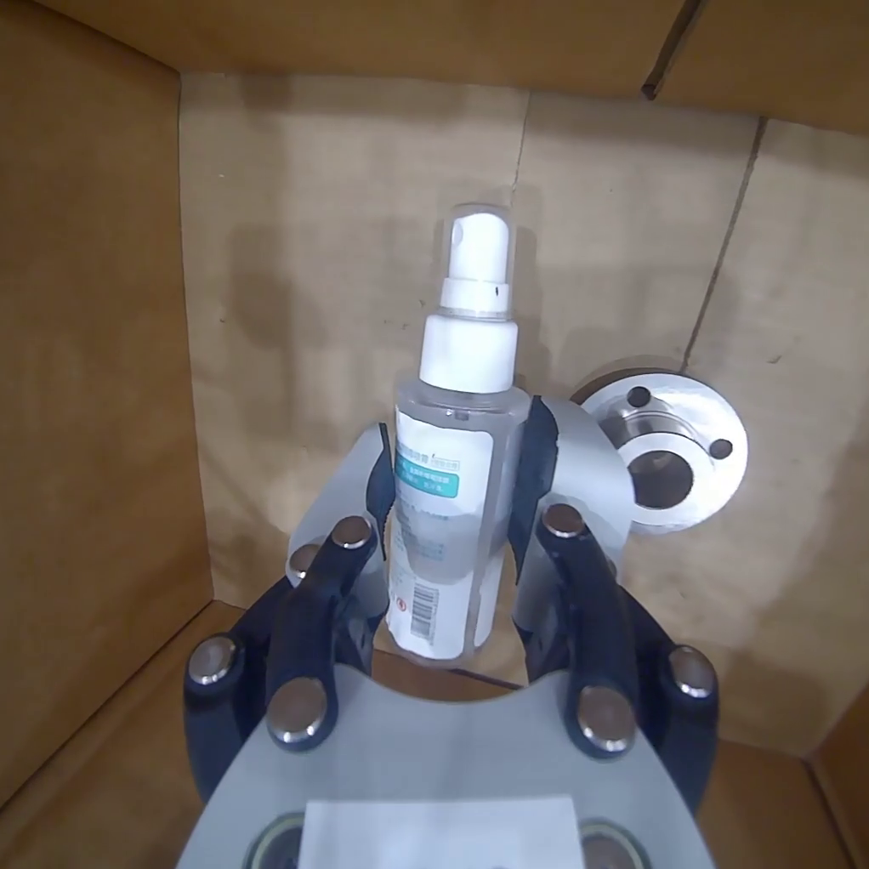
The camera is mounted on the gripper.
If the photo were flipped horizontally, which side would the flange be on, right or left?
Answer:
Left.
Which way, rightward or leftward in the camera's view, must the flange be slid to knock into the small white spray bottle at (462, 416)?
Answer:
Leftward.
